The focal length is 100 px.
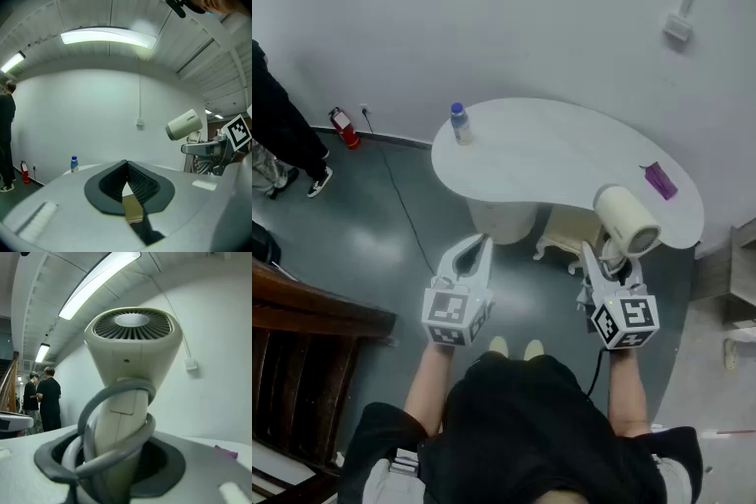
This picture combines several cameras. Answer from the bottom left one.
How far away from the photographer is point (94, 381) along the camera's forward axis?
4.804 ft

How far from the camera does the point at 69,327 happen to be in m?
1.732

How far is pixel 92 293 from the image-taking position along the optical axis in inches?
32.76

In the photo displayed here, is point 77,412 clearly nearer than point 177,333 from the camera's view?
No

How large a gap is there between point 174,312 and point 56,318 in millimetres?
1958

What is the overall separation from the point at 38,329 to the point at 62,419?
7.901 ft

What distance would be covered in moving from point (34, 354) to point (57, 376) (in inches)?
50.41

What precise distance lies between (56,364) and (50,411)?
1898 mm

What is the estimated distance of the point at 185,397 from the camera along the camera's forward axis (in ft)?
2.556

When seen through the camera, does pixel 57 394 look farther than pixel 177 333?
Yes

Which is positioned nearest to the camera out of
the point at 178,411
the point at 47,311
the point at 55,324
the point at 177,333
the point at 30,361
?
the point at 177,333

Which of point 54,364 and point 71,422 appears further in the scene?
point 54,364

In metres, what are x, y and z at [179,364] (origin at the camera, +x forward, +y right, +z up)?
(0.825, 0.488, 0.118)

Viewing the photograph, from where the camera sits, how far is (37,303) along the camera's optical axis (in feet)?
2.934

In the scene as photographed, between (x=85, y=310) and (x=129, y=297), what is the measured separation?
0.809 metres

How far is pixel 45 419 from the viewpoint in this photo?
56.48 inches

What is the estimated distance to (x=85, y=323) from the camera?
1.735 m

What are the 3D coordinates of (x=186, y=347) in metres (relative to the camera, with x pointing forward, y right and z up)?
(0.798, 0.551, 0.276)

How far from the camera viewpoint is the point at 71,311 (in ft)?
3.263

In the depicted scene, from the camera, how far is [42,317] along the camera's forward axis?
1.200m

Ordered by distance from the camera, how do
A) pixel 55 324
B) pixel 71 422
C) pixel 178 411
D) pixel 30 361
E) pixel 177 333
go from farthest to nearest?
pixel 30 361 → pixel 71 422 → pixel 55 324 → pixel 178 411 → pixel 177 333

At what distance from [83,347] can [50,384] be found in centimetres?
102.8

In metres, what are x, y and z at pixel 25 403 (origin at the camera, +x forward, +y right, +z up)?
(1.480, -2.351, -0.622)
